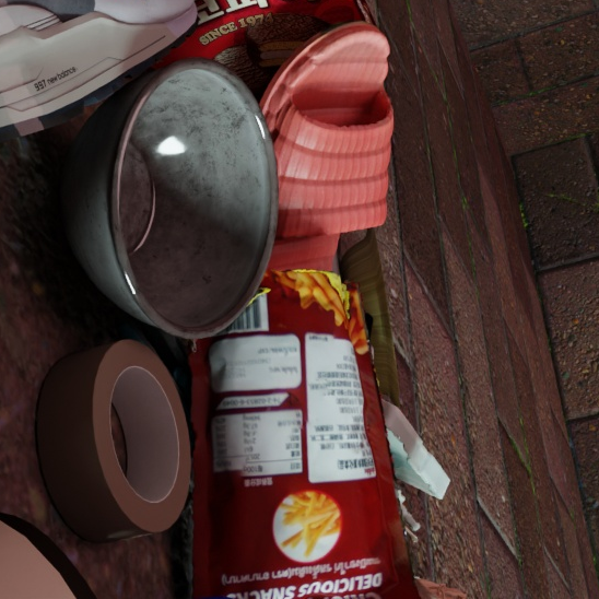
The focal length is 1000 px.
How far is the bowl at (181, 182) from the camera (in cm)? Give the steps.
Opposite edges: (189, 60), (189, 340)
Physical span: about 15.0 cm
Apparent span = 340 - 60 = 280 px
Depth = focal length * physical span / apparent span = 1000 * 15.0 / 280 = 53.6 cm
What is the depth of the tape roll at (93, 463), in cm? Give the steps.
Opposite edges: (114, 342), (114, 541)
Physical span: about 9.8 cm
Apparent span = 541 - 342 = 199 px
Depth = focal length * physical span / apparent span = 1000 * 9.8 / 199 = 49.2 cm
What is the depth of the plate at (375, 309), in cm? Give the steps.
Opposite edges: (368, 231), (397, 405)
Physical span: about 16.3 cm
Apparent span = sqrt((397 - 368)^2 + (405 - 231)^2) = 176 px
Depth = focal length * physical span / apparent span = 1000 * 16.3 / 176 = 92.6 cm
